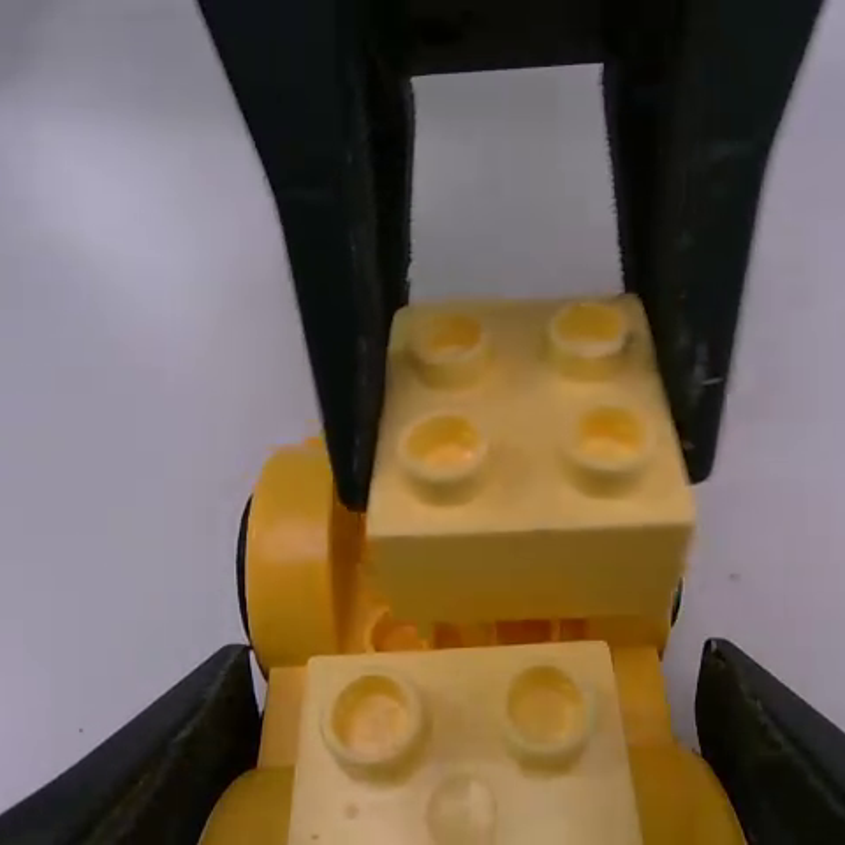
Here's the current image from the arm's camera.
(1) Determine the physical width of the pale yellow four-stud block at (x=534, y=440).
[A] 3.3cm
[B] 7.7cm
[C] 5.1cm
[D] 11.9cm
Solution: A
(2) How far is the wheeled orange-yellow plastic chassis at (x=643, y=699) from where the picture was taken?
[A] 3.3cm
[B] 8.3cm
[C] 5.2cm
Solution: B
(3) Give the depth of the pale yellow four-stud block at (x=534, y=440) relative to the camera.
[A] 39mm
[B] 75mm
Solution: B
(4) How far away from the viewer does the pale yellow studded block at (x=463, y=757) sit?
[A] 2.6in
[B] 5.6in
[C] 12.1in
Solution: A
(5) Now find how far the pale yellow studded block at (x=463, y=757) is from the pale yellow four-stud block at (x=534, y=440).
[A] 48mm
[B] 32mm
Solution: B
